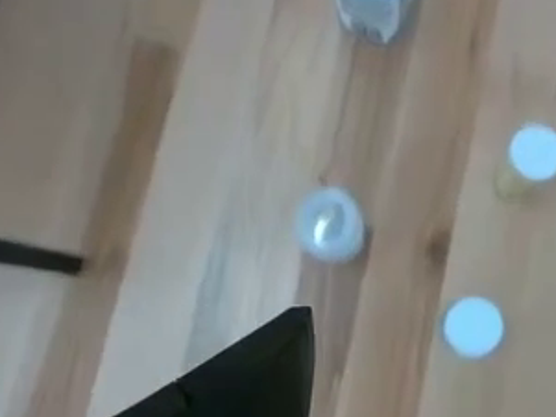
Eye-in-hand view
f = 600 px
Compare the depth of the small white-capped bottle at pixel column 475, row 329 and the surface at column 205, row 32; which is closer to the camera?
the small white-capped bottle at pixel column 475, row 329

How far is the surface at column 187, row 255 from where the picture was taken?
approximately 35 centimeters

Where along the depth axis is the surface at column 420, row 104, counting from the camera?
approximately 34 centimeters

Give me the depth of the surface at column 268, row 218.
approximately 35 centimeters

